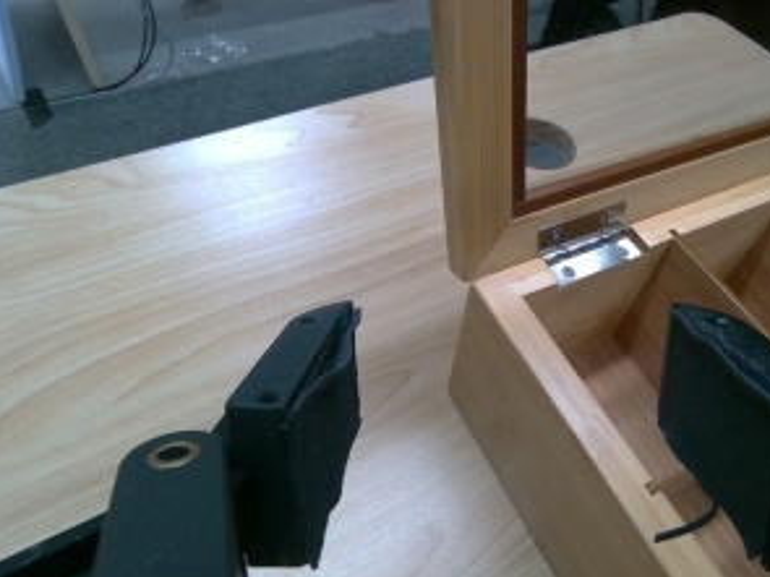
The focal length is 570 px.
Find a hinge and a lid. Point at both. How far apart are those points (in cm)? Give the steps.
Hinge: pixel (585, 244), depth ≈ 19.4 cm
Lid: pixel (630, 118), depth ≈ 37.1 cm
Offset across the image ≈ 12.5 cm
Depth offset = 37.1 - 19.4 = 17.7 cm
Distance = sqrt(offset across the image^2 + depth offset^2) = sqrt(12.5^2 + 17.7^2) = 21.7 cm
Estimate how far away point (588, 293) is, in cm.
19.9
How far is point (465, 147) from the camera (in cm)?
15.8
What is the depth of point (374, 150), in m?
0.323
